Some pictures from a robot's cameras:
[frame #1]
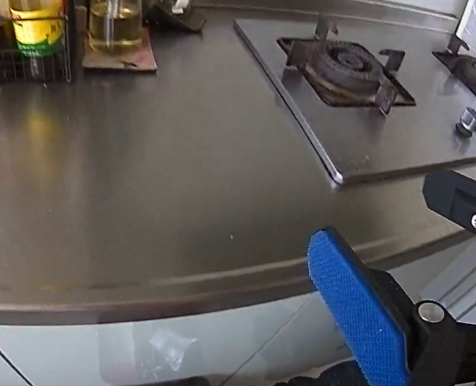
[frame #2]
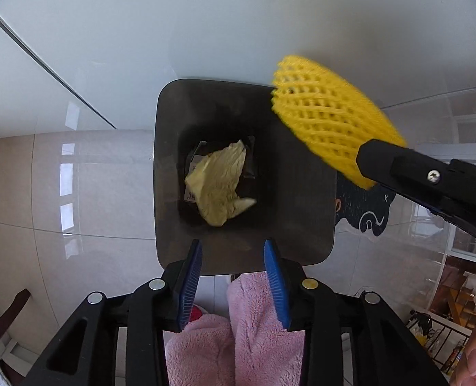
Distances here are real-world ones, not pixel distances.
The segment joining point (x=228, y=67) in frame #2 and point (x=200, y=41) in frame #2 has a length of 46 millimeters.
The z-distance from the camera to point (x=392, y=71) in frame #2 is 120 millimeters.
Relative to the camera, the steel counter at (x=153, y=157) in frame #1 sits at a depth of 400 millimeters.
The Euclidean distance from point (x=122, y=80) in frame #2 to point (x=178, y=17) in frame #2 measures 118 millimeters.
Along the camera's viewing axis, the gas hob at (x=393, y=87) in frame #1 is 513 millimeters out.
